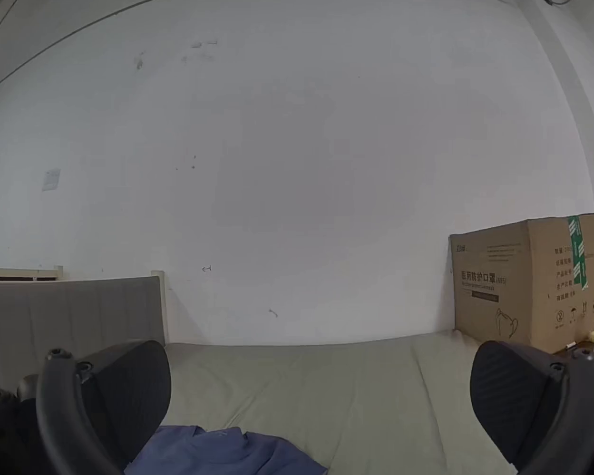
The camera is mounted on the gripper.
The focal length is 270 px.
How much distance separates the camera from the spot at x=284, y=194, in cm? 134.4 cm.
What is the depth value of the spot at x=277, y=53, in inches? 55.9 in.
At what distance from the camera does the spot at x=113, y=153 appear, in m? 1.445 m.
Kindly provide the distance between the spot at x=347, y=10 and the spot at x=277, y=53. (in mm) 643 mm.
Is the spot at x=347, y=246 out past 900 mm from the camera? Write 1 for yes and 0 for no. 1
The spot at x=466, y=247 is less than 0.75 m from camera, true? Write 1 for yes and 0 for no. 0
